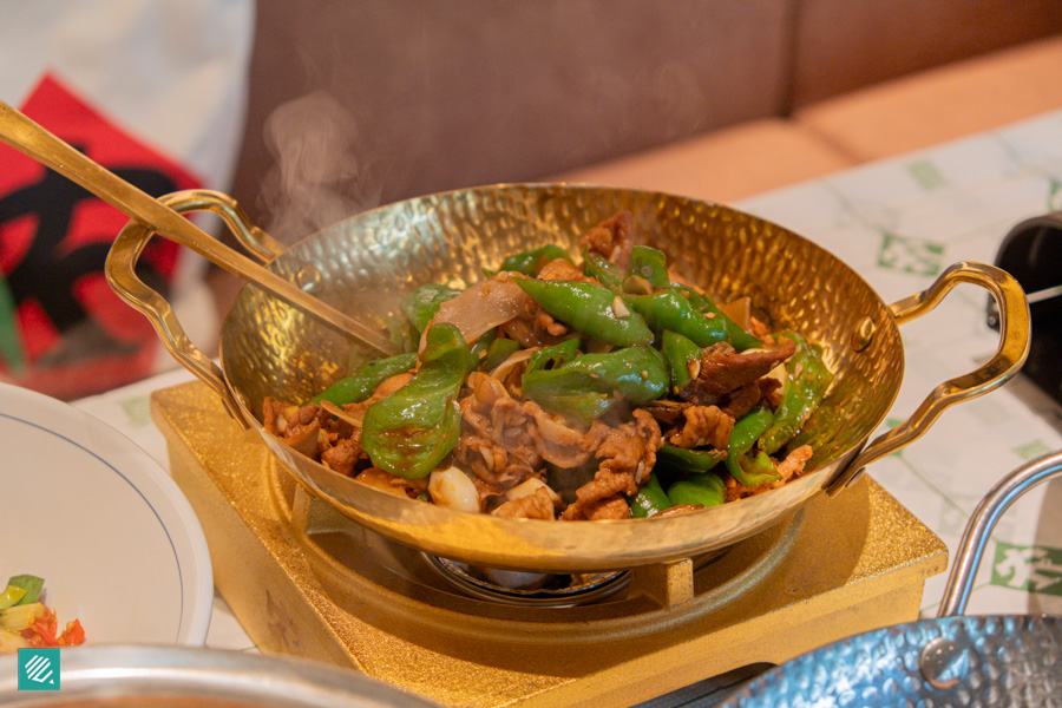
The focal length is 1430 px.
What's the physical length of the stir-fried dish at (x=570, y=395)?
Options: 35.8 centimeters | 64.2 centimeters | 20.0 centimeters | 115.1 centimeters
20.0 centimeters
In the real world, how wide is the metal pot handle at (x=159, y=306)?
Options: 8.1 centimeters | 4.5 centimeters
8.1 centimeters
